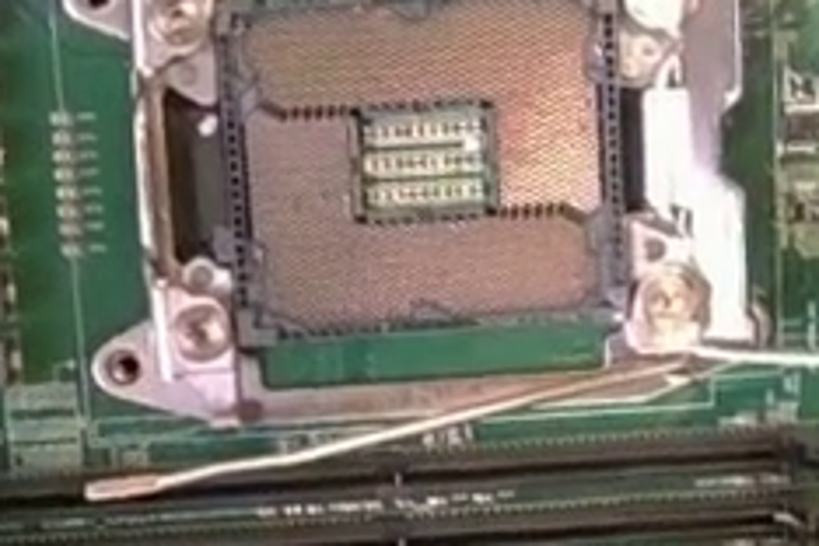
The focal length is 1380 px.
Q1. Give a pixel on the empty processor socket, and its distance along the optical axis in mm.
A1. x=411, y=162, 206 millimetres

